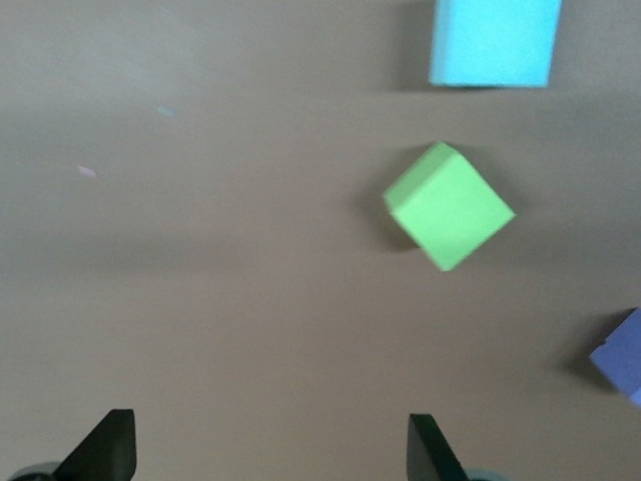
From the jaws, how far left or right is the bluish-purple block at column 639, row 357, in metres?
Maybe 0.280 m right.
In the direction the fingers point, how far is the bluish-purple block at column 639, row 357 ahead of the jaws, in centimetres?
Close to 20.2 cm.
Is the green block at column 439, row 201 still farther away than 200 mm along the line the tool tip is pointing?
no
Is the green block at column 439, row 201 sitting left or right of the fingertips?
For the green block at column 439, row 201, it's right.
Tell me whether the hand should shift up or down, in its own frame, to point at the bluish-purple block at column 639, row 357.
Go down.
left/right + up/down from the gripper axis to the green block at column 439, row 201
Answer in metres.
It's 0.104 m right and 0.089 m up.
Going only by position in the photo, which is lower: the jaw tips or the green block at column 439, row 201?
In the photo, the jaw tips appear lower than the green block at column 439, row 201.
